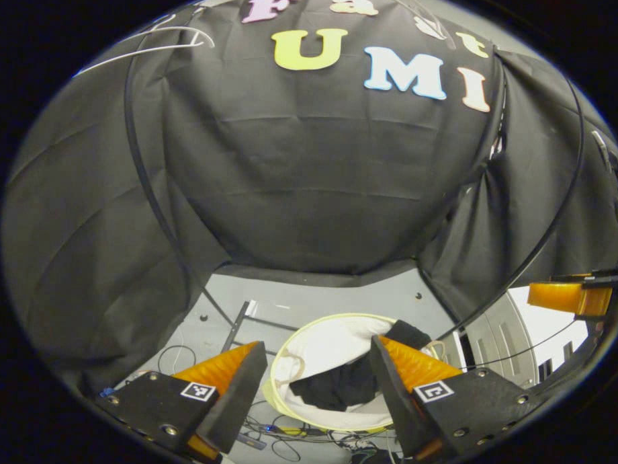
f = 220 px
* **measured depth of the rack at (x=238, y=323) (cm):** 87.4
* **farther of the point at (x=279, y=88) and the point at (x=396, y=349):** point at (x=279, y=88)
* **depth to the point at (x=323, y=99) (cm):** 69.4
